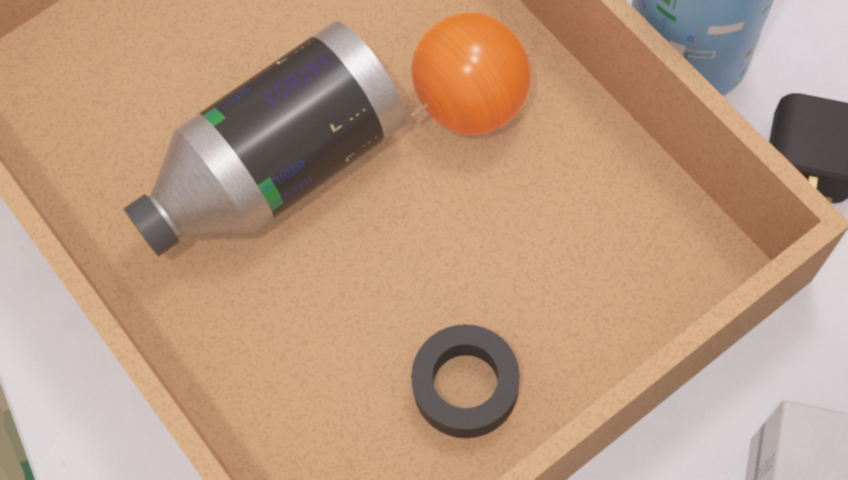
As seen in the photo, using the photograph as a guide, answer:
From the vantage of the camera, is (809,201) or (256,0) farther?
(256,0)

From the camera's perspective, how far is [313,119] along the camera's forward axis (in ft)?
2.05

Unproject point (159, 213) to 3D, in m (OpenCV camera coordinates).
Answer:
(-0.130, -0.013, 0.624)

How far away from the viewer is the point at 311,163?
0.63 meters

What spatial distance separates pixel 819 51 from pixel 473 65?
0.20m

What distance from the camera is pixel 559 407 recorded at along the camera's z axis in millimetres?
627

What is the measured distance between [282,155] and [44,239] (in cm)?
11.9

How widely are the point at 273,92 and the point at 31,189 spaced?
0.512ft

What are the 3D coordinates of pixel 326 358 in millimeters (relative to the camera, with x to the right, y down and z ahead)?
(-49, 60, 641)

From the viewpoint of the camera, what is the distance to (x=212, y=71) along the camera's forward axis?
2.320 feet

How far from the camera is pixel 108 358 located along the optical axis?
2.130 feet

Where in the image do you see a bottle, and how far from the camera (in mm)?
(270, 141), 619 mm

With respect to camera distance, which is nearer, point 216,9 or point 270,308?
point 270,308

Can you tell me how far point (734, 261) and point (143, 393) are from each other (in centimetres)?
30.3

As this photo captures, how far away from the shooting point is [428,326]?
25.41 inches

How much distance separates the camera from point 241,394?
2.087 ft

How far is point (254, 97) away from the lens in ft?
2.06
